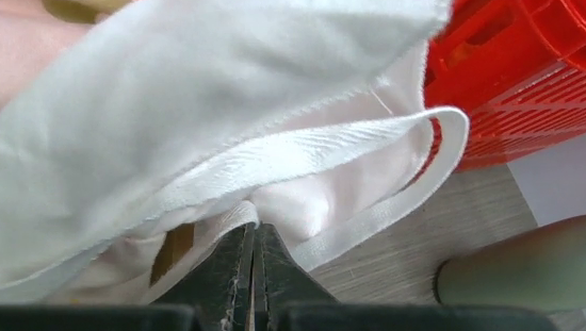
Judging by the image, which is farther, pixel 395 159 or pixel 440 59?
pixel 440 59

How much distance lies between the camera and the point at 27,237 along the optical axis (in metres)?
0.080

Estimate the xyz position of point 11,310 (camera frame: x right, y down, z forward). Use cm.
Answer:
(-2.1, 1.1, 3.3)

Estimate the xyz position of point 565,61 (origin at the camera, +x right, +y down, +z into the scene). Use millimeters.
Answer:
(106, -41, 188)

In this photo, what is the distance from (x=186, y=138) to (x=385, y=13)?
0.036m

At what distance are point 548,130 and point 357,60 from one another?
34.6 cm

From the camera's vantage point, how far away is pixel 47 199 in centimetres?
7.7

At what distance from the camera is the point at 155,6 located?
0.071 meters

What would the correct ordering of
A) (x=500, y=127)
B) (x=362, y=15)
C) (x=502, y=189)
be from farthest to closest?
(x=502, y=189) → (x=500, y=127) → (x=362, y=15)

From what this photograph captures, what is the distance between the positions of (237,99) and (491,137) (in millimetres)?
303

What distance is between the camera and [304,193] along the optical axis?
13.4 cm

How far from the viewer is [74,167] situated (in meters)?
0.075

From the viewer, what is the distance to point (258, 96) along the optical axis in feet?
0.239

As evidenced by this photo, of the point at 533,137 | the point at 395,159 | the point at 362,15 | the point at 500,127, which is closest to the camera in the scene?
the point at 362,15

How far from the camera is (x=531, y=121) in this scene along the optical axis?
31.4 cm

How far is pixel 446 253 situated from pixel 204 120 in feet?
1.290

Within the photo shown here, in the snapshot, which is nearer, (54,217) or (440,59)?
(54,217)

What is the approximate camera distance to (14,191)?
0.075m

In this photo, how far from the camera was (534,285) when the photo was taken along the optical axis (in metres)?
0.333

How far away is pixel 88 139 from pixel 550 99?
269mm

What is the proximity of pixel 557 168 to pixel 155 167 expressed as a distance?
0.537 meters

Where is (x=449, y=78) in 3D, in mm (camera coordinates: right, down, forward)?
(79, -44, 241)
